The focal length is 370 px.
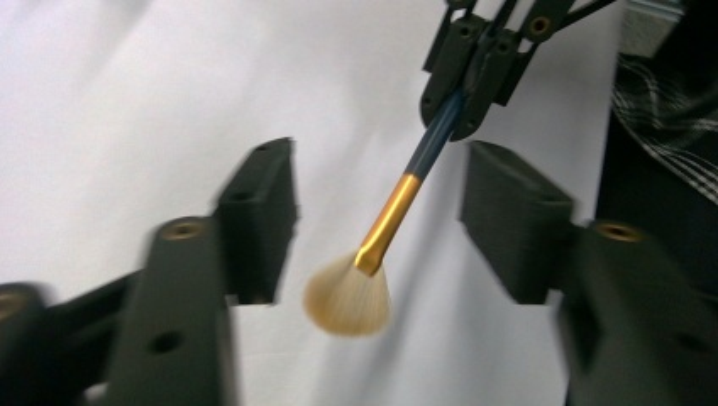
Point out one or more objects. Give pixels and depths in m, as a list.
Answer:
- makeup brush (385, 232): 0.126 m

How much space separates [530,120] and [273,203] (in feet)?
0.561

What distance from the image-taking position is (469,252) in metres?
0.180

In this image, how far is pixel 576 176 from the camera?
19.3 cm

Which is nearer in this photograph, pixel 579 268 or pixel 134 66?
pixel 579 268

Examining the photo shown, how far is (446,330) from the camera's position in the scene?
167 millimetres

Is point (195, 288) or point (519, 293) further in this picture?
point (519, 293)

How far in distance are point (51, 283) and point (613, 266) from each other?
21.9 centimetres

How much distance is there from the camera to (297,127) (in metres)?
0.200

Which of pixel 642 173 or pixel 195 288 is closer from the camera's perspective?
pixel 195 288

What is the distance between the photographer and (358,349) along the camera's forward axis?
0.538 ft

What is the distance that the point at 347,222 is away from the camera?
18.4 centimetres

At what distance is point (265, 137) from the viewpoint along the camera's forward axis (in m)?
0.197

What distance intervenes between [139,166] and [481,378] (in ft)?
0.643

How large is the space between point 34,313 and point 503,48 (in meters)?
0.141

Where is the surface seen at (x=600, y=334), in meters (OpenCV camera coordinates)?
(0.041, 0.022, 0.062)

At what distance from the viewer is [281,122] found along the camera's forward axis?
20.1 cm

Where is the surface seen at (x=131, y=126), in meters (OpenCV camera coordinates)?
(-0.124, -0.042, 0.198)
